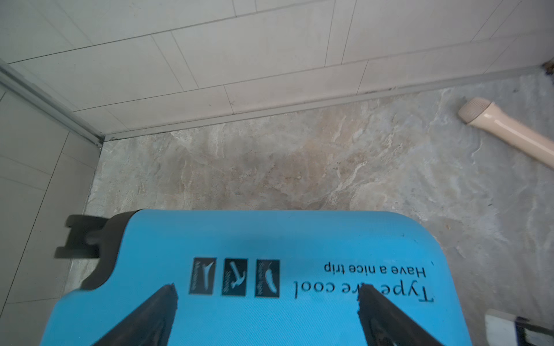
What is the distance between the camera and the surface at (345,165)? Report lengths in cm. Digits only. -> 41.8
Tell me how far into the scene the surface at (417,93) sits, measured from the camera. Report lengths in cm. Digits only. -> 46.3
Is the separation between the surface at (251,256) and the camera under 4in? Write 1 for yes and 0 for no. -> 0
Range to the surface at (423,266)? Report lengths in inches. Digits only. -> 6.5
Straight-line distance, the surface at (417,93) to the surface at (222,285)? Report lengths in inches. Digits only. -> 22.4
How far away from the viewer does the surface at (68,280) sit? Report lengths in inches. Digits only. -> 15.7
